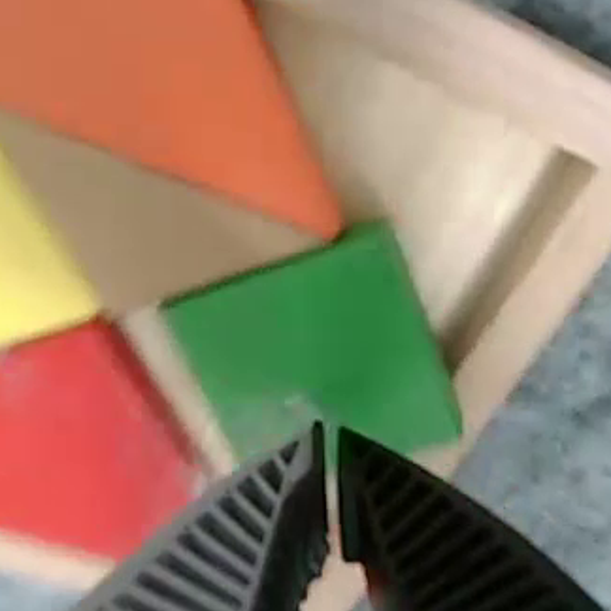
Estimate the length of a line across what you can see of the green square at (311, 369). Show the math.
Real size ~ 3.6 cm
Opposite edges: (209, 410), (429, 324)
Size in pixels = sqrt((429 - 209)**2 + (410 - 324)**2) = 236 px
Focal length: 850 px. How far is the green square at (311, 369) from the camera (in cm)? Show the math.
Depth = focal length * real size / size in pixels = 850 * 3.6 / 236 = 13.0 cm
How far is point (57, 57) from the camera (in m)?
0.100
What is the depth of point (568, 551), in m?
0.168
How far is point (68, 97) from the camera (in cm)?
10.3
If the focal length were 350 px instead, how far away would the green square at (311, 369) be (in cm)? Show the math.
Depth = focal length * real size / size in pixels = 350 * 3.6 / 236 = 5.3 cm
